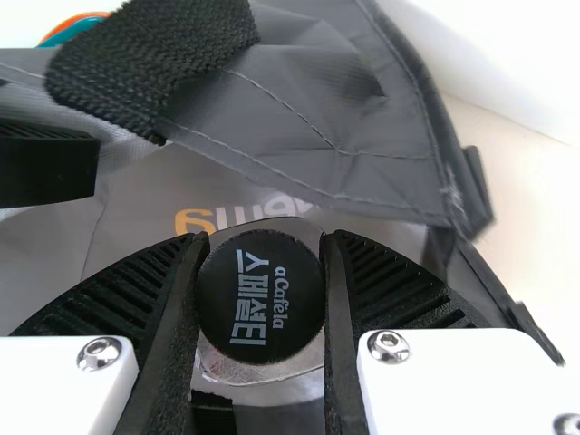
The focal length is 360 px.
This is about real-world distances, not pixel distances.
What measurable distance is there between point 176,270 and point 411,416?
0.219 ft

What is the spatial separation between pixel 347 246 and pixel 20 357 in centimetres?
8.0

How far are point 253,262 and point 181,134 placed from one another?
0.125 ft

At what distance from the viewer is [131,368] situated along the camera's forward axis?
0.208 ft

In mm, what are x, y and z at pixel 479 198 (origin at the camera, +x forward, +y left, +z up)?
(81, -43, 4)

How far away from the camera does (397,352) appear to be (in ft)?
0.207

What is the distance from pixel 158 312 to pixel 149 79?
5.4cm

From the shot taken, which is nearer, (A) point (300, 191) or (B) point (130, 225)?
(A) point (300, 191)

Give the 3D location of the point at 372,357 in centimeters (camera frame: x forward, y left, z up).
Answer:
(6.3, -1.5, -2.5)

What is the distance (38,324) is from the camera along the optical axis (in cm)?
7.3

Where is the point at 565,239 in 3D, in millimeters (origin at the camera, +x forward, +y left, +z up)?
(283, -222, -18)

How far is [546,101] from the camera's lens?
29.9cm

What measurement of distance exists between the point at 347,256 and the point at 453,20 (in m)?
0.301

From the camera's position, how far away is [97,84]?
7.8 cm

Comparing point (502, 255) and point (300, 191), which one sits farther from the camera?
point (502, 255)

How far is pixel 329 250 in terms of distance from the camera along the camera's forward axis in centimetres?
10.4

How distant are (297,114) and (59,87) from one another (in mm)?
58

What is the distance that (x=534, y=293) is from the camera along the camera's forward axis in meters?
0.273

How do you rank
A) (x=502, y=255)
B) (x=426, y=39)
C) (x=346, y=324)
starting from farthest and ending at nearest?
1. (x=426, y=39)
2. (x=502, y=255)
3. (x=346, y=324)

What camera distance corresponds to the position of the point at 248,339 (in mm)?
98

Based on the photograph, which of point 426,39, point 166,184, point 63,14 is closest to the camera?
point 426,39

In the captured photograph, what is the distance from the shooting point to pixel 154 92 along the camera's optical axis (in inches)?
3.22

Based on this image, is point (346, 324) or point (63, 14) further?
point (63, 14)
